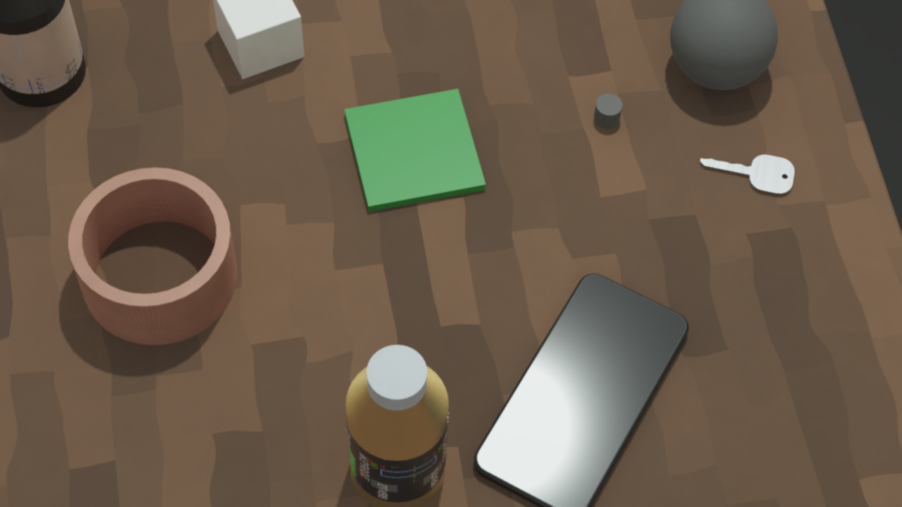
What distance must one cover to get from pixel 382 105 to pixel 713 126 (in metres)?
0.208

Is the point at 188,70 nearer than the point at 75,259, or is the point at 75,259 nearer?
the point at 75,259

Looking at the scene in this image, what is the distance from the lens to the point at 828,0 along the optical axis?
2321mm

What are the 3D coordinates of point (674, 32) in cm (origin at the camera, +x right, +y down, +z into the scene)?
(13.8, -13.7, 107.1)

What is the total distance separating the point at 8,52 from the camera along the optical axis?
103.3cm

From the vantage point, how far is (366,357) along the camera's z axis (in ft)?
3.282

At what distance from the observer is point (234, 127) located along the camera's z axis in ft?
3.536

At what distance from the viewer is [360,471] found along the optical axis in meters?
0.924

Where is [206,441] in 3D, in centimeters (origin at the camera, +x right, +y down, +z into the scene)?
(-13.8, 10.5, 97.2)

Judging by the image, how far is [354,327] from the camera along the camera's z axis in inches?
39.76

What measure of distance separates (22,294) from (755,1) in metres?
0.475

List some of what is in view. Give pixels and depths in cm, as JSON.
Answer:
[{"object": "bottle", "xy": [397, 429], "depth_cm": 87.3}]

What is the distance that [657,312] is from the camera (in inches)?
39.76

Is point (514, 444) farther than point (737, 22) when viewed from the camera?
No

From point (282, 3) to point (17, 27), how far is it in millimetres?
163

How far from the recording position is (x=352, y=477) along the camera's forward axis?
953 millimetres

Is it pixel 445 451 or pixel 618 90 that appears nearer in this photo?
pixel 445 451
